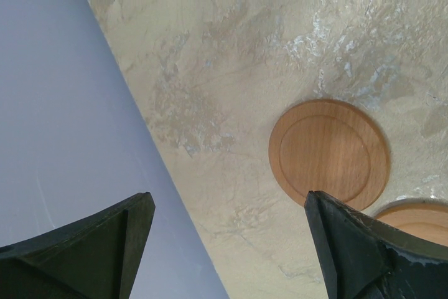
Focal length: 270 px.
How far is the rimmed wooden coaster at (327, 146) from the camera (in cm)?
19.6
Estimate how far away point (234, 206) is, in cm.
27.7
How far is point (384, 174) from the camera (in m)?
0.17
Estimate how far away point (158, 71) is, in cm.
28.1
